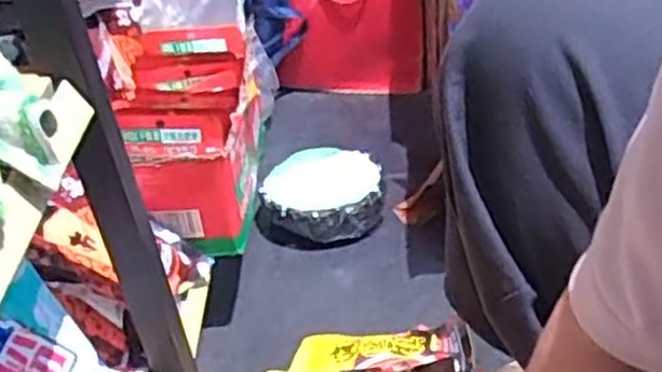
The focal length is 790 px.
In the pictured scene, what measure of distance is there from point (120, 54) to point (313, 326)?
392 mm

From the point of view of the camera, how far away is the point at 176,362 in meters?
0.771

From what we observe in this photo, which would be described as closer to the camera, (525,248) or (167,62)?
(525,248)

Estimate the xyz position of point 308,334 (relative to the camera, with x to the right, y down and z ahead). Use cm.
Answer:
(-2.5, 18.2, 96.8)

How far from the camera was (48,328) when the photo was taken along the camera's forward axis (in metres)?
0.636

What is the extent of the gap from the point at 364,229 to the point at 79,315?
18.00 inches

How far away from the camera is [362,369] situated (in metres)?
0.842

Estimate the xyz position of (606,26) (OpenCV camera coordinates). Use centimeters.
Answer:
(14.9, -8.6, 41.3)

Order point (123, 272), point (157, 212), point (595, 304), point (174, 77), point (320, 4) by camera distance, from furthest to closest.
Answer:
point (320, 4), point (174, 77), point (157, 212), point (123, 272), point (595, 304)

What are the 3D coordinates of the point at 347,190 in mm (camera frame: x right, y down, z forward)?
(26, 7, 1113)

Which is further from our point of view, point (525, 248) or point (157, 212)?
point (157, 212)

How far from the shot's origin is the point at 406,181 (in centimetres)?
125.6

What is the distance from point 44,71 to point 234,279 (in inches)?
19.92

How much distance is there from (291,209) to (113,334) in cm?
36.9

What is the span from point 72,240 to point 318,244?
39.8 centimetres

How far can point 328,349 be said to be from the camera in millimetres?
898

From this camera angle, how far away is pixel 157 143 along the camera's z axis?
82.6cm

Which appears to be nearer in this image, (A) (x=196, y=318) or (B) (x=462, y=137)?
(B) (x=462, y=137)

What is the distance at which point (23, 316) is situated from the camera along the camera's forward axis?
62.7cm

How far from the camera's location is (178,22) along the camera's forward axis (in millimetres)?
1083

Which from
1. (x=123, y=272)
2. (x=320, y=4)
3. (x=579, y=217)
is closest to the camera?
(x=579, y=217)

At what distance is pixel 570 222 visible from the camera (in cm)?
42.6

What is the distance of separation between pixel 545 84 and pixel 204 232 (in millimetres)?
547
